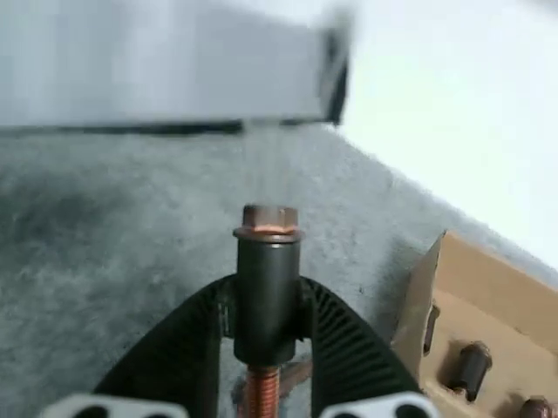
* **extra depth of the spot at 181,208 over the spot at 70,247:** 0.06 metres
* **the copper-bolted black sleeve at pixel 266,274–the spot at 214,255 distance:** 0.17 metres
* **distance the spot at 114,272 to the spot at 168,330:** 0.16 metres
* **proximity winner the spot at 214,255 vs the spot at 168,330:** the spot at 168,330
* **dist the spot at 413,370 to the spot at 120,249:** 0.19 metres
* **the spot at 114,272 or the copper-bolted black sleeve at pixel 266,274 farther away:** the spot at 114,272
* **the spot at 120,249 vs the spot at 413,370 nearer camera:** the spot at 413,370
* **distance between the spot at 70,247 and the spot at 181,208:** 0.08 metres
